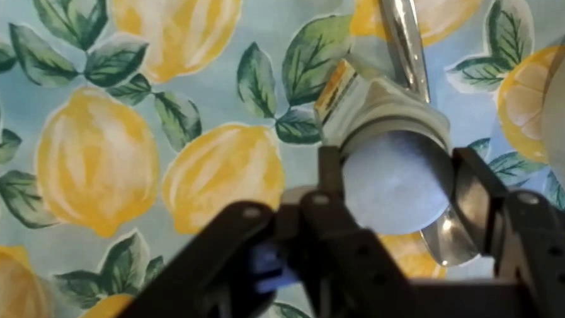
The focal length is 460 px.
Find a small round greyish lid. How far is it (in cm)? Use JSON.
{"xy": [399, 172], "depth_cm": 16.9}
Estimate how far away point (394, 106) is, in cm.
18.1
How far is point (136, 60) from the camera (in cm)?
25.6
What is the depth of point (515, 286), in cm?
9.5
